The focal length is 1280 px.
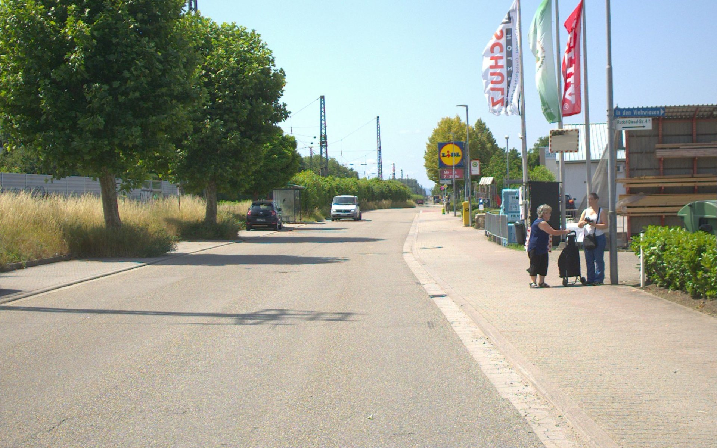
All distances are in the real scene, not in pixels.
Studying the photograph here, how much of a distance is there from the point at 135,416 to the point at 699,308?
10.3 metres

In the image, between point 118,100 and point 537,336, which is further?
point 118,100

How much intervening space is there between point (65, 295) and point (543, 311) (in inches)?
325

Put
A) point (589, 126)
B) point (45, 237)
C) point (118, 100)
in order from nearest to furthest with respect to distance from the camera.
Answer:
point (45, 237) → point (118, 100) → point (589, 126)

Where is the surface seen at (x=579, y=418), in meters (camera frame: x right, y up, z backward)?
(1.56, -1.38, -8.91)

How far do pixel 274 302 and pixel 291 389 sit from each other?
378 inches

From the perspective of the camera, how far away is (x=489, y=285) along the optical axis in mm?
23415

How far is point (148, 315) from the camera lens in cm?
1789

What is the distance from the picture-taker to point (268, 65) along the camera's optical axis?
5235 cm

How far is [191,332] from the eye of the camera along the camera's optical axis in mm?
15444

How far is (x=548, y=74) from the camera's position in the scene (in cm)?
3819

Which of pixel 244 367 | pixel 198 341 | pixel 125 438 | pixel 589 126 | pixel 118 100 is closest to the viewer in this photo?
pixel 125 438

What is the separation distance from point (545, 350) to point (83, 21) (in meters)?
24.8

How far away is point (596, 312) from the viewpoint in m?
17.4

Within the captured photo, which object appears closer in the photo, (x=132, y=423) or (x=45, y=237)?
(x=132, y=423)

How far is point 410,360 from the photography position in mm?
12673

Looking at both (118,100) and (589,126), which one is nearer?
(118,100)

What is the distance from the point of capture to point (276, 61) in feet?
176

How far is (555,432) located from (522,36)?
32673 millimetres

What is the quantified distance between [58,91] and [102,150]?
1973 mm

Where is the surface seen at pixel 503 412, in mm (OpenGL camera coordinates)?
(1084, -1408, -9387)

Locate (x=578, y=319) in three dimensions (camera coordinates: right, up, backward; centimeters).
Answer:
(284, -127, -1634)

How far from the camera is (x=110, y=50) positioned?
3559 centimetres
